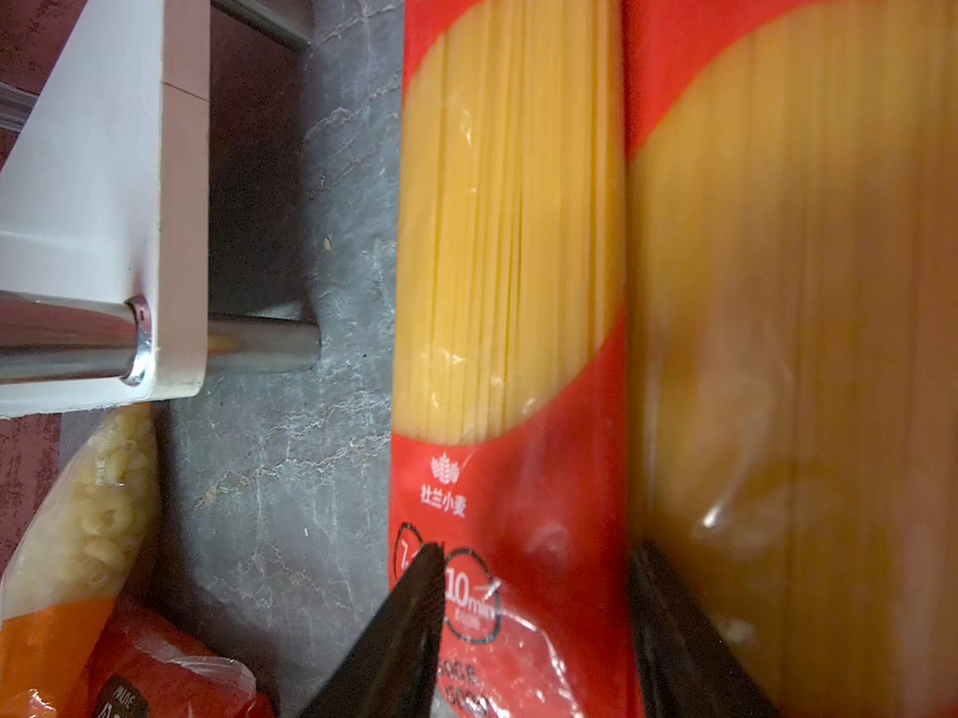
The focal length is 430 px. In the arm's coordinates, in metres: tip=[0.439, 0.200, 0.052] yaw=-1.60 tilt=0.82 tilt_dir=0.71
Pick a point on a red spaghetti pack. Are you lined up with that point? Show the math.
Red spaghetti pack: pixel (508, 219)
Going straight down, the gripper lands at: (535, 564)
Offset right in the image ≈ -0.006 m
Offset up in the image ≈ 0.076 m
Image right, in the arm's axes = (cos(yaw), sin(yaw)) = (cos(-1.60), sin(-1.60)) = (-0.029, -1.000)
Image up, in the arm's axes = (-sin(yaw), cos(yaw)) = (1.000, -0.029)
Move = offset right · image right + offset up · image up = -0.006 · (-0.029, -1.000) + 0.076 · (1.000, -0.029) = (0.076, 0.004) m
Goal = tip + move = (0.439, 0.200) + (0.076, 0.004) = (0.515, 0.204) m
Distance to move = √(0.076² + 0.004²) = 0.076 m
Lined up (within 0.02 m)? 0.076 ≥ 0.02, so no
